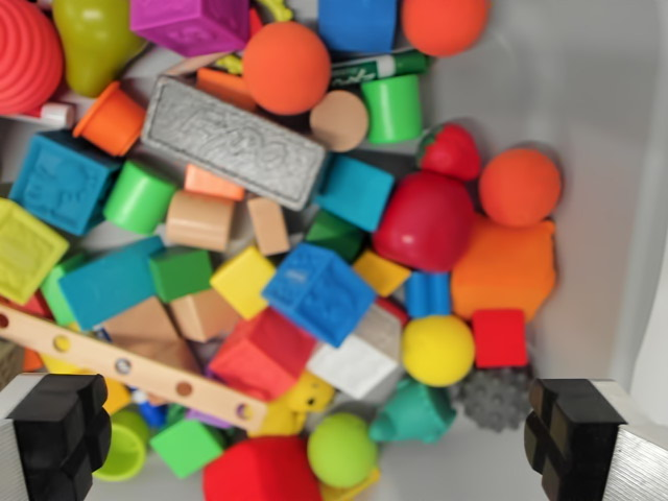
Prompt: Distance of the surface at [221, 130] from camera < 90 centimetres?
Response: yes

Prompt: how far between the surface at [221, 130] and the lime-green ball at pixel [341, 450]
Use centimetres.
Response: approximately 27.7 centimetres

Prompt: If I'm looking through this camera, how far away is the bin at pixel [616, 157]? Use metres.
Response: approximately 0.364 metres

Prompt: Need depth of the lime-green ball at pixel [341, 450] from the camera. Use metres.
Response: approximately 0.448 metres

